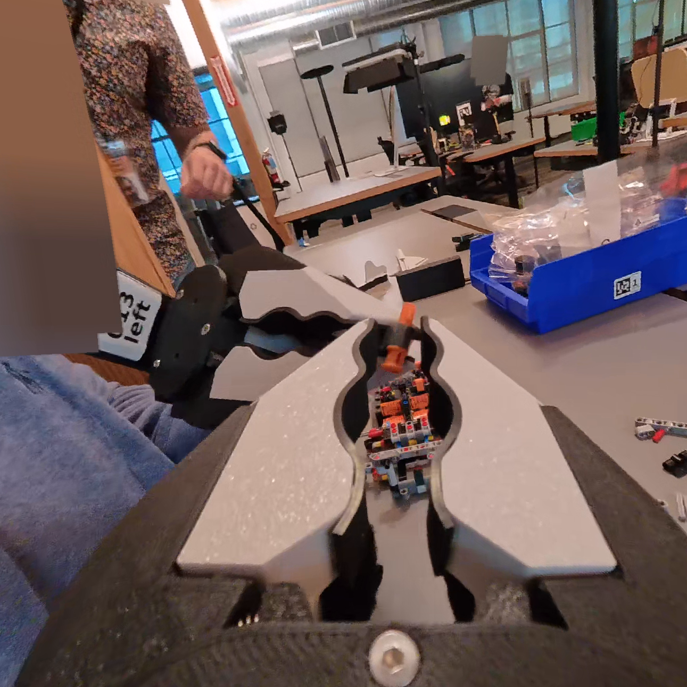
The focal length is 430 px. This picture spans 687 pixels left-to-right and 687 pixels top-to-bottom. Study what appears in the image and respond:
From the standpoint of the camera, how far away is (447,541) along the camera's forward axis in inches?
2.70

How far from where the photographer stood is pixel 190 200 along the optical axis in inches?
40.40

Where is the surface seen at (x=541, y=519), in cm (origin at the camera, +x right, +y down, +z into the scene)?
(3.3, 2.9, 6.5)

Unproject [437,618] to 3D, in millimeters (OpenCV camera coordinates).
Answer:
(66, 191, 280)

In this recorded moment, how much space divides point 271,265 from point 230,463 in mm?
139

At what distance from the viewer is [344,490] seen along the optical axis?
74 millimetres

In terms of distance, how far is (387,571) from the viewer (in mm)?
327

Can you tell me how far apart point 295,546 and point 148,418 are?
1.123ft

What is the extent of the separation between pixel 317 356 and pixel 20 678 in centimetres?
7.5

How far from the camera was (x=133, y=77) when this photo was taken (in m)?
0.895

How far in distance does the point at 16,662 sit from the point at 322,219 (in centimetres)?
191.2

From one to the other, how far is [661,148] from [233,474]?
24.38 inches

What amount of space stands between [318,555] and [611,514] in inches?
1.90

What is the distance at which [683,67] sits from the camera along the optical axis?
1823 millimetres

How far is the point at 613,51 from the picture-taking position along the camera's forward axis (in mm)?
896

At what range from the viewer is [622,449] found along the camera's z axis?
1.140 ft

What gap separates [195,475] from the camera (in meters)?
0.080

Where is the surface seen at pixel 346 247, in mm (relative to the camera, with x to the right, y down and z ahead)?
(23, -329, 1530)
